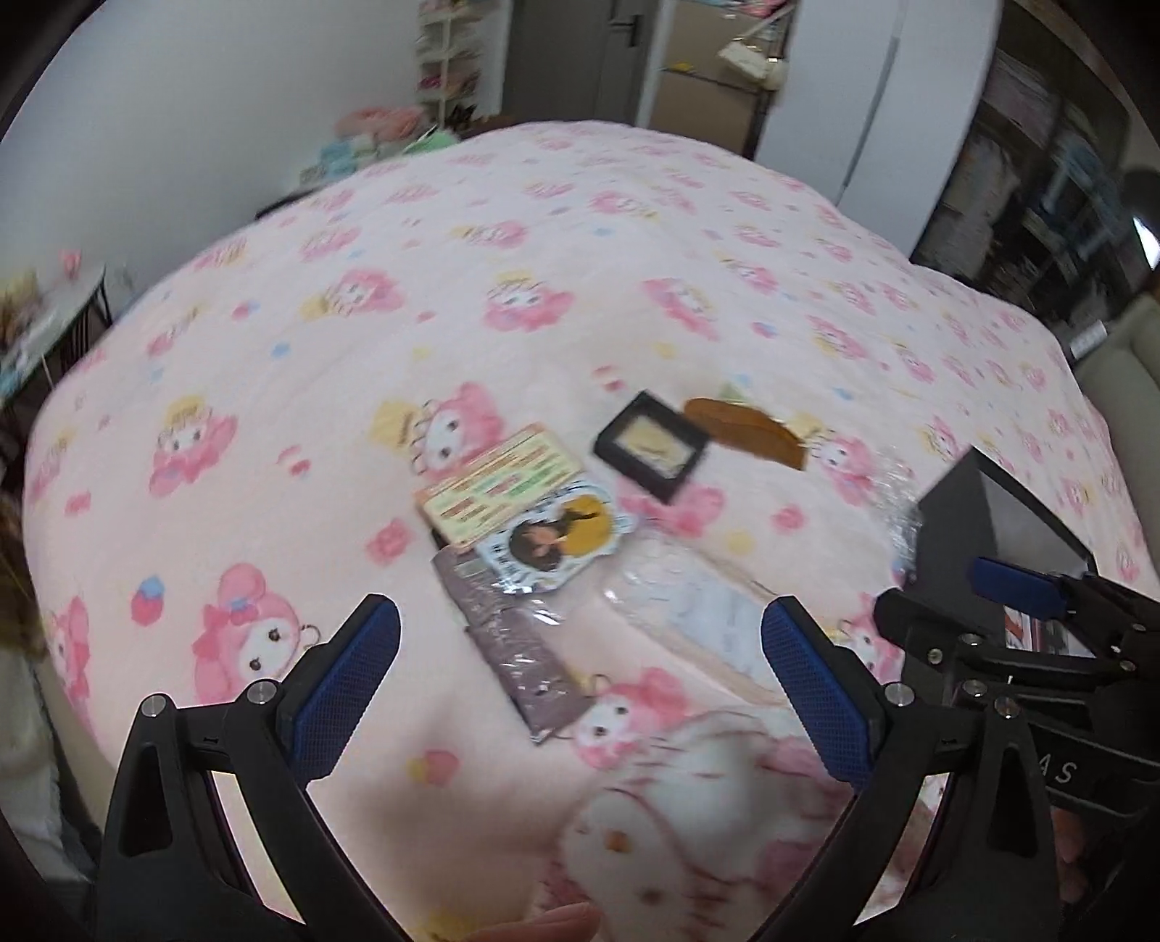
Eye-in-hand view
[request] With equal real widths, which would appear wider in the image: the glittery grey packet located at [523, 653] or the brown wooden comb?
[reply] the glittery grey packet
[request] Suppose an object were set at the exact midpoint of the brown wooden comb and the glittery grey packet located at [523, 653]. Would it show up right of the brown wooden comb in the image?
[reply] no
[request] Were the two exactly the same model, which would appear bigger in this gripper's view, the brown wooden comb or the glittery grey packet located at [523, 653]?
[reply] the glittery grey packet
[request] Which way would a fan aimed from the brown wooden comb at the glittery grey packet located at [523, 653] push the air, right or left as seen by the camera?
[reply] left
